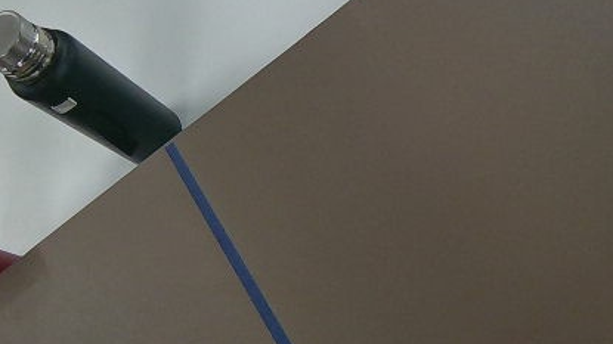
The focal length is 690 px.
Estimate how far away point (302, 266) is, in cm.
55.6
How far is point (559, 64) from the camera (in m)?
0.559
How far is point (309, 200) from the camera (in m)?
0.576
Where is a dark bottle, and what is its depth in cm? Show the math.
Position in the image: (50, 70)
Endpoints: (54, 118), (96, 55)
Apparent span = sqrt((96 - 54)**2 + (118 - 55)**2) = 76 px
Actual span ~ 6.8 cm
Distance from the camera = focal length * actual span / apparent span = 690 * 6.8 / 76 = 61.7 cm
